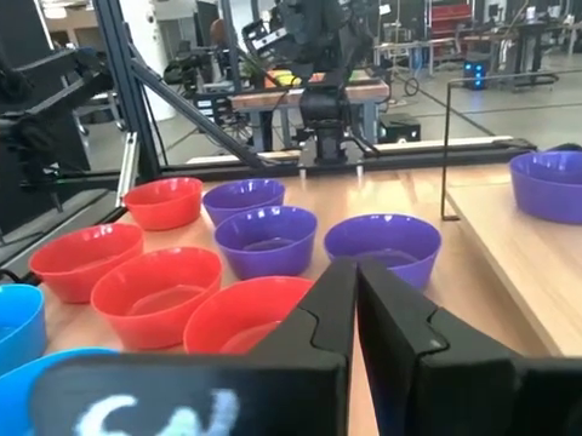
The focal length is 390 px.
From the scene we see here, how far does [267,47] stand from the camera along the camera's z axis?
0.521 metres

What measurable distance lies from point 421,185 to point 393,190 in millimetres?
57

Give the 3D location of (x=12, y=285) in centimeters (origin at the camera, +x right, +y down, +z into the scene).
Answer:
(-30.3, 7.4, 45.2)

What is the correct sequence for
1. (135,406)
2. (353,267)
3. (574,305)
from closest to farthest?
1. (135,406)
2. (353,267)
3. (574,305)

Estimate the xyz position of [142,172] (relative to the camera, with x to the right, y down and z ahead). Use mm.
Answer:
(-345, -106, 954)

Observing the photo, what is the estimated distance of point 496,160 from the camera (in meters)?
0.828

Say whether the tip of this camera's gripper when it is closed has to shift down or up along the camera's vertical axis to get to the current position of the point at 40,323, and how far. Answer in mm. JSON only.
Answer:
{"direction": "down", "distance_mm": 88}

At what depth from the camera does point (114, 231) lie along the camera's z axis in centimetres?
60.8

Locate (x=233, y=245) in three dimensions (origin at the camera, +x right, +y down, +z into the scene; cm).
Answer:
(-8.2, 4.0, 58.3)

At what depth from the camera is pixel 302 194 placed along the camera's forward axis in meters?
0.799

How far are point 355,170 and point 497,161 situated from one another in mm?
306

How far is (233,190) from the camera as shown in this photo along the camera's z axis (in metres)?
0.726

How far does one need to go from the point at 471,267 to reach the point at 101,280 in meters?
0.442

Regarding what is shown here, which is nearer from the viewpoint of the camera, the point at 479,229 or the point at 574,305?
the point at 574,305

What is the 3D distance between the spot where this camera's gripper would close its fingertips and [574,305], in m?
0.308

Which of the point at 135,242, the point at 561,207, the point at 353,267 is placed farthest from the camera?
the point at 135,242

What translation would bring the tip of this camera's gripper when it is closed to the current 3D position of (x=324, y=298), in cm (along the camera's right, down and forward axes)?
(-1.2, -0.3, -2.8)

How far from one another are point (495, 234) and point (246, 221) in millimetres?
342

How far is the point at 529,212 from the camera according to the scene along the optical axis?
1.554ft

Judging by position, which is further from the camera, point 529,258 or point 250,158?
point 250,158

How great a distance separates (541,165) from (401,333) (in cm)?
57.3

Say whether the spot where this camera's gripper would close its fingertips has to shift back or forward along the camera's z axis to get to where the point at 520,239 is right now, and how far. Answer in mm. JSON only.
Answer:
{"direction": "forward", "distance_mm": 316}

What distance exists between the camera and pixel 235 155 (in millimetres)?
951

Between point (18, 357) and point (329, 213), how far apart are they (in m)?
0.463

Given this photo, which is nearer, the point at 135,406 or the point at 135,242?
the point at 135,406

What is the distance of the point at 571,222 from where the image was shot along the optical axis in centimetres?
43.8

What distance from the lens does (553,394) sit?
1.37 inches
